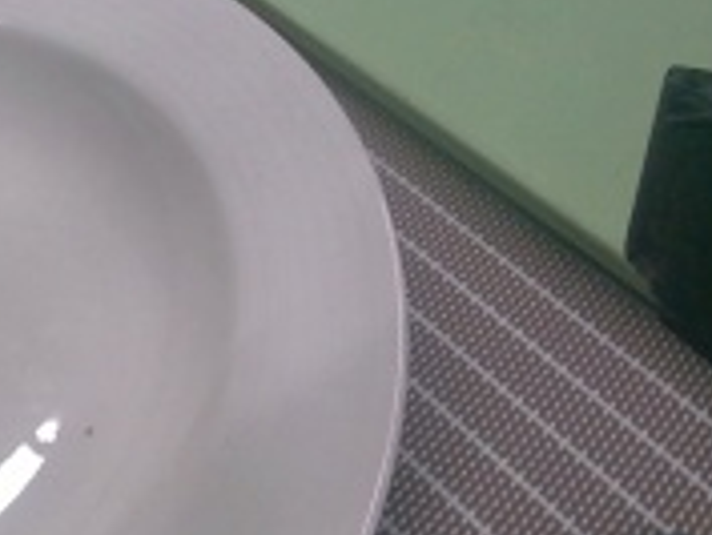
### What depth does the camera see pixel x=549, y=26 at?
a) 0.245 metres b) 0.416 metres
a) 0.245 metres

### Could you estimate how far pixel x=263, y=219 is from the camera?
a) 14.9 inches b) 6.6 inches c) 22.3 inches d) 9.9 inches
b) 6.6 inches

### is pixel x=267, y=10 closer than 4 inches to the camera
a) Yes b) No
b) No

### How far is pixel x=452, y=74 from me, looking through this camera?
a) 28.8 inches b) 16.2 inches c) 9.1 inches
c) 9.1 inches

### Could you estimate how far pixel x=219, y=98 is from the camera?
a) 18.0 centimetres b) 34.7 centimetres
a) 18.0 centimetres

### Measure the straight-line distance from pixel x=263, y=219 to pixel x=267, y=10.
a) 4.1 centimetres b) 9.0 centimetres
b) 9.0 centimetres

